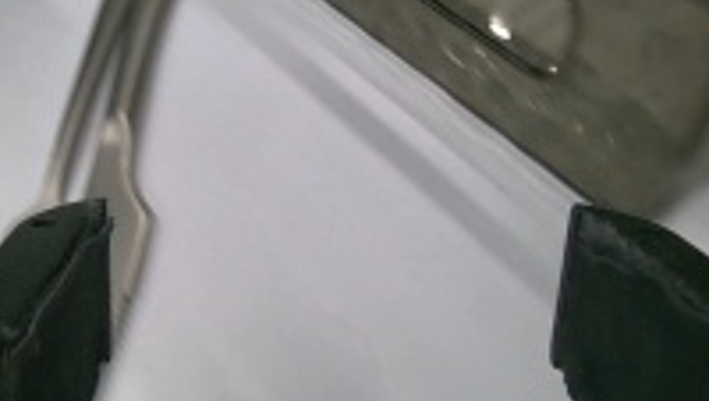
depth of pixel (x=519, y=193)
Roughly is fine. Spell it out.
Answer: two hundred twenty-one millimetres
Please compute the straight-line distance between pixel (x=448, y=19) and pixel (x=469, y=172). Roughly is fine. Spell it out.
Answer: forty-three millimetres
Under 510 millimetres from the camera, pixel (x=448, y=19)?
Answer: yes
From pixel (x=349, y=285), how far is pixel (x=186, y=125)? Roughly is fine. Spell it out.
Answer: seventy-six millimetres
So is pixel (x=175, y=108) further from the camera than 460 millimetres, would you say?
Answer: no
From where this photo was taken, how far away is pixel (x=292, y=310)? Roughly is fine. Spell it out.
Answer: two hundred two millimetres
